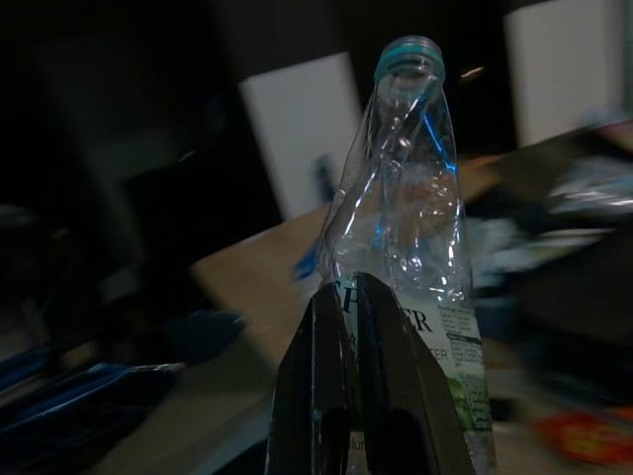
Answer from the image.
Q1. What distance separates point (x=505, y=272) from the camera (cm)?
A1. 31.1 cm.

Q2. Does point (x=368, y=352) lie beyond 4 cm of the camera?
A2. Yes.

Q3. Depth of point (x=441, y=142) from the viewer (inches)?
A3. 5.3 in.

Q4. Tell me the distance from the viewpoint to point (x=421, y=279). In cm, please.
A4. 12.1 cm.

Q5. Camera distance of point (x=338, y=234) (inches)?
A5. 4.9 in.

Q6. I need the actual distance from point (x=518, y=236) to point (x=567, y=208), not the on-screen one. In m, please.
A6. 0.066 m.

